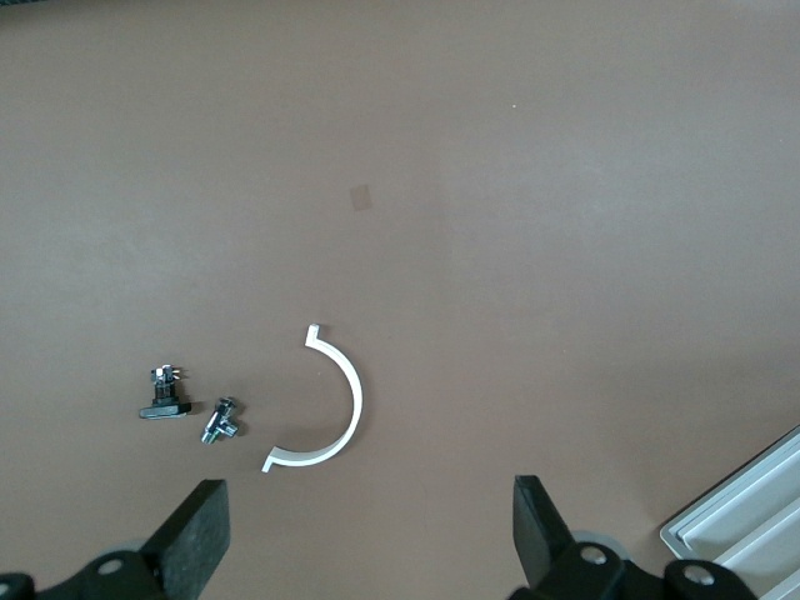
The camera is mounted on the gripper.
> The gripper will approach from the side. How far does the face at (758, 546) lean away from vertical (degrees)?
32°
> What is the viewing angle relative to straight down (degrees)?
4°
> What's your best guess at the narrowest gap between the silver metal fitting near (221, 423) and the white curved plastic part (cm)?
4.7 cm
